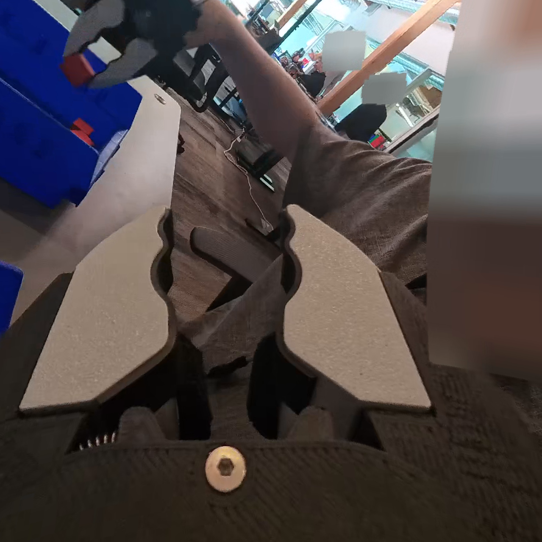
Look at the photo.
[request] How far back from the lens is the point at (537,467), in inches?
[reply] 2.5 inches.
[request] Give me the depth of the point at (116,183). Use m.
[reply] It's roughly 0.464 meters from the lens.
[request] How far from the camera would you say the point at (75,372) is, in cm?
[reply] About 6.5 centimeters.
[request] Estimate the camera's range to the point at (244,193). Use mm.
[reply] Looks like 2984 millimeters.
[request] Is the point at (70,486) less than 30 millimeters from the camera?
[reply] No.
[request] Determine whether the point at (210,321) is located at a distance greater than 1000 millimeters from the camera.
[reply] No.
